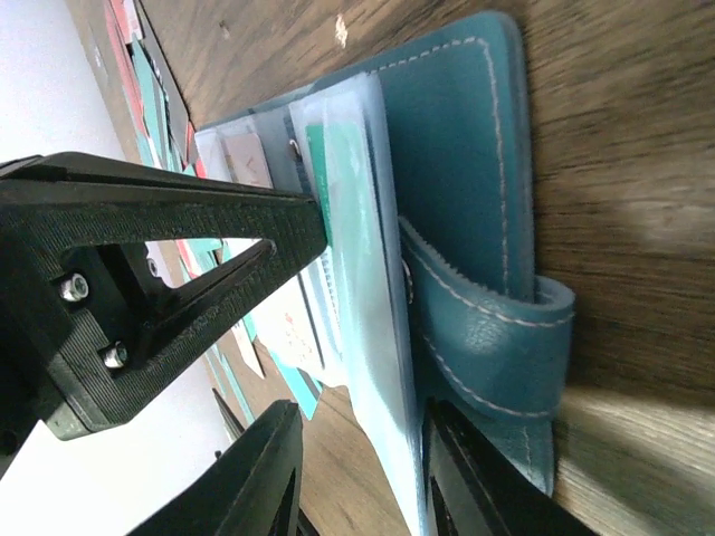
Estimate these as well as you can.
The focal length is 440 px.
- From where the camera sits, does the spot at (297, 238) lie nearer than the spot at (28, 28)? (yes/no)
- yes
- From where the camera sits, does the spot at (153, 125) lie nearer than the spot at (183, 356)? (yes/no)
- no
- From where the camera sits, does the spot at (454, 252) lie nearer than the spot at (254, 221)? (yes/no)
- yes
